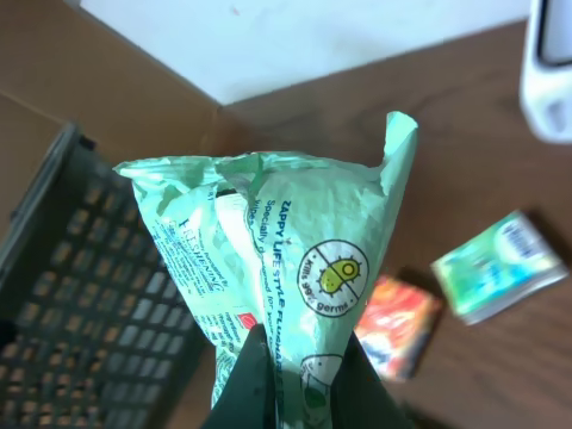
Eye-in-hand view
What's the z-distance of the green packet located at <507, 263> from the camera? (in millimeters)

267 millimeters

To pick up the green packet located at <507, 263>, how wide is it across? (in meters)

0.052 meters

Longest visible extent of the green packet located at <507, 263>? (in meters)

0.075 meters

